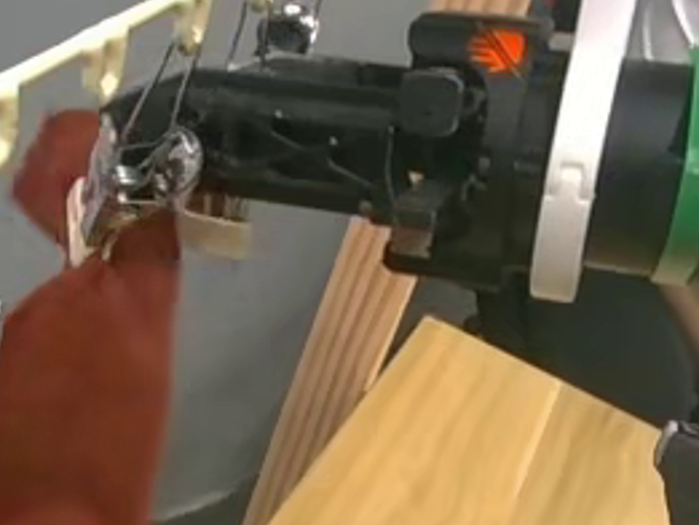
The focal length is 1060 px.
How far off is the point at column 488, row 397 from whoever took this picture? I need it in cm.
57.1 centimetres.
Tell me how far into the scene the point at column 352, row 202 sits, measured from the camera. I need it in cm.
24.1 centimetres.
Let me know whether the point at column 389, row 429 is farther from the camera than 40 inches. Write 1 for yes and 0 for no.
0
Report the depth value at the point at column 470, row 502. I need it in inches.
19.8 inches.
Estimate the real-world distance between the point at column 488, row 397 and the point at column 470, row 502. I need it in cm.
8.1 centimetres.
